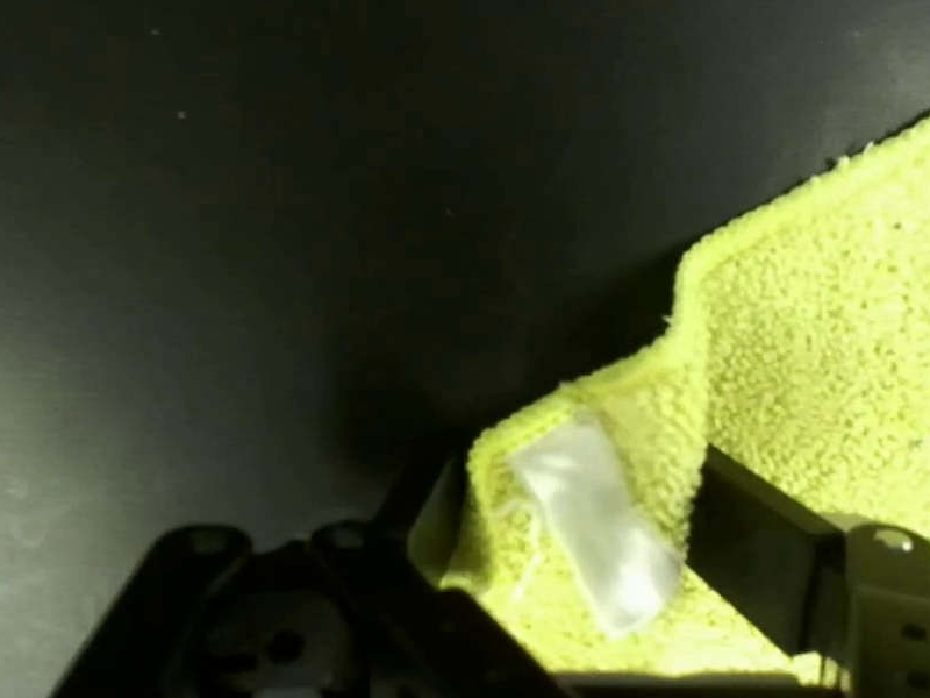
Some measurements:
[request] How long is the white label, in cm?
[reply] Around 3.7 centimeters long.
[request] Test: the white label width greater than 3.2 centimeters? Answer yes or no.
[reply] no
